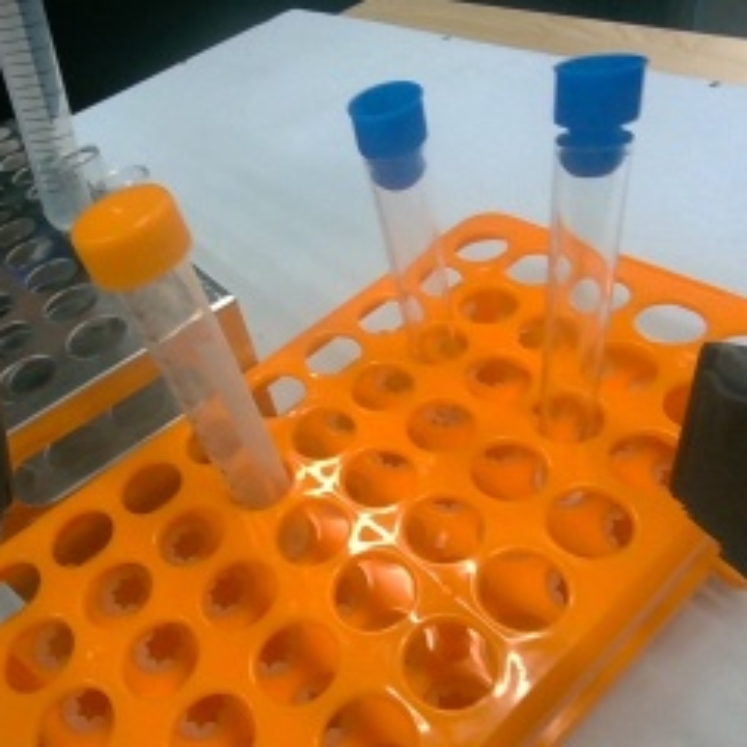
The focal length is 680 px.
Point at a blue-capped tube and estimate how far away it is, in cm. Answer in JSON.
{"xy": [596, 91], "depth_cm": 12.4}
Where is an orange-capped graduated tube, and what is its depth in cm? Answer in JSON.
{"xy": [129, 238], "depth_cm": 12.0}
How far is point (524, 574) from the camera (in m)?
0.15
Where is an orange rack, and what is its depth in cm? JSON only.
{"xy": [421, 608], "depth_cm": 14.4}
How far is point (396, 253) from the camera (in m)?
0.17
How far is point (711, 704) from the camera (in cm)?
16.0
